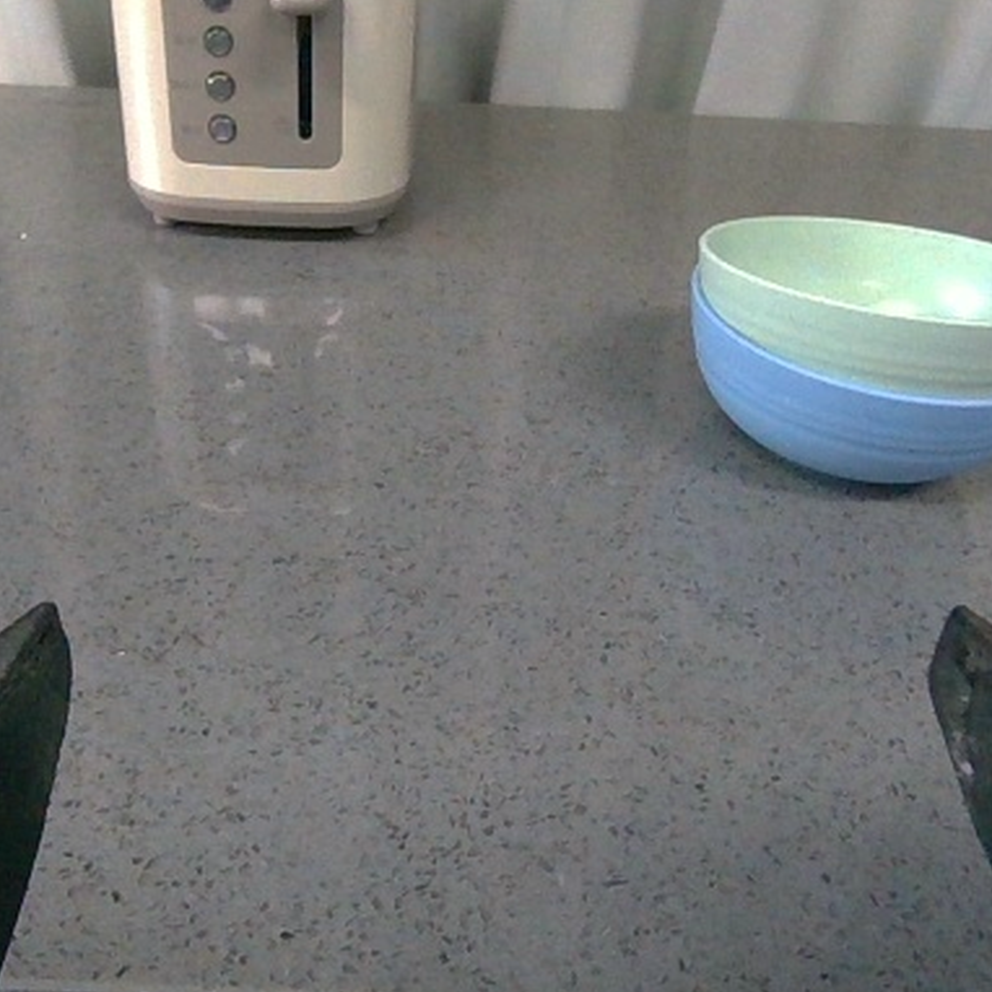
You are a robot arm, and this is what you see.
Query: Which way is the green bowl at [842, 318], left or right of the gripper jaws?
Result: right
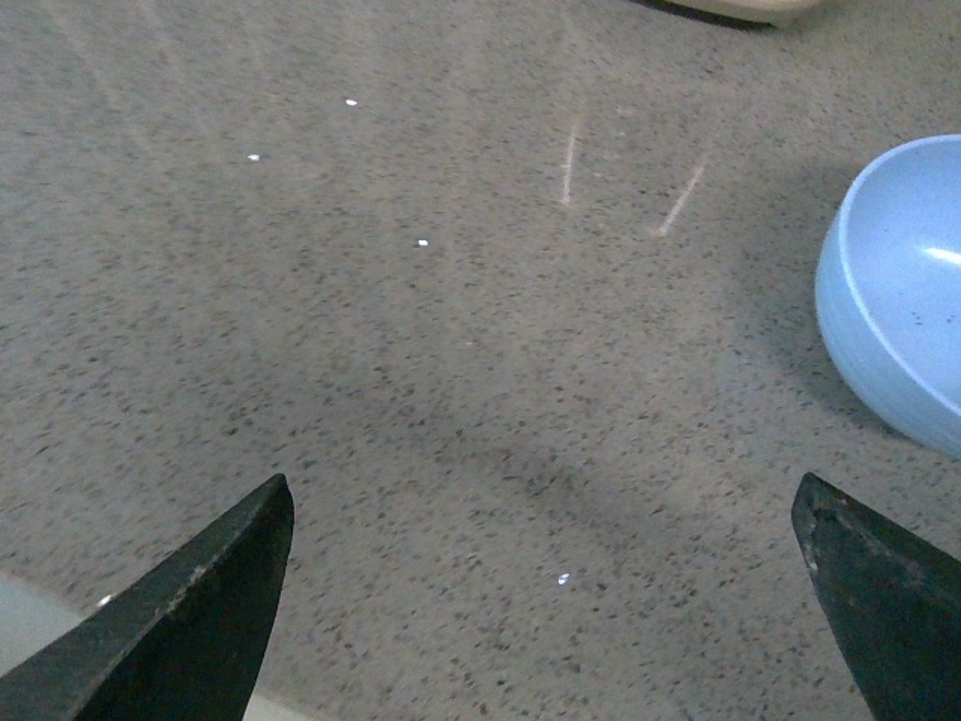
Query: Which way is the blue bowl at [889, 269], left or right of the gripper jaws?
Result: right
